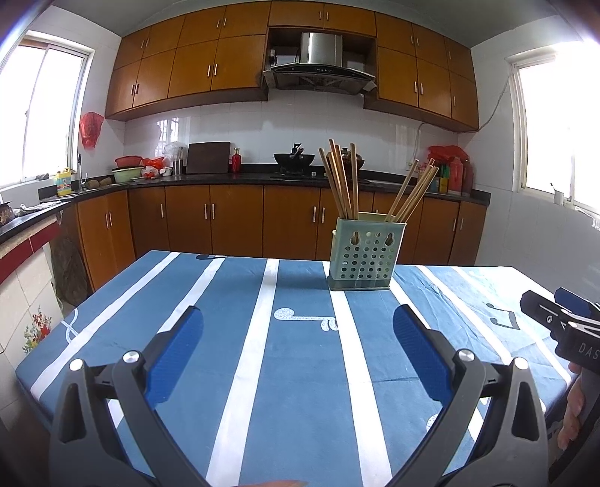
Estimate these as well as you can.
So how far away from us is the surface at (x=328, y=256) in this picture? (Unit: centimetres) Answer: Approx. 169.5 centimetres.
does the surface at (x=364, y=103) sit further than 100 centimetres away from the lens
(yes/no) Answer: Yes.
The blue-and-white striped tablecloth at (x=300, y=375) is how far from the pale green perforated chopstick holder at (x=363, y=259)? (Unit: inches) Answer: Approx. 10.0 inches.
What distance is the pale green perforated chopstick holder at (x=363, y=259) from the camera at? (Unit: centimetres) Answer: Approx. 42.8 centimetres.
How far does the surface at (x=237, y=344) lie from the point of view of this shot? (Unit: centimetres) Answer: Approx. 28.7 centimetres.
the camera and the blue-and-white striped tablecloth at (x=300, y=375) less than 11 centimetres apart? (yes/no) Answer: No.
